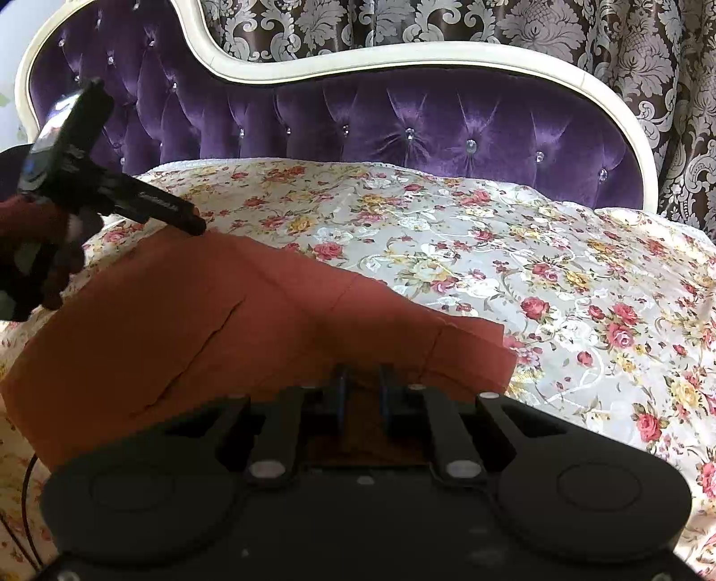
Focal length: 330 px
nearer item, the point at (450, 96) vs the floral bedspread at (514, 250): The floral bedspread at (514, 250).
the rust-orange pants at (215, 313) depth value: 17.5 cm.
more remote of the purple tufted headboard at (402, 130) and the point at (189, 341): The purple tufted headboard at (402, 130).
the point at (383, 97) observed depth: 40.8 cm.
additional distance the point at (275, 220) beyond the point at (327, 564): 28.2 cm.
